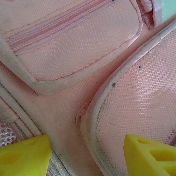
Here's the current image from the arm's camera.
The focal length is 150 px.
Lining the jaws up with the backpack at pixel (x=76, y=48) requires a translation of 0.7cm left and 5.4cm up.
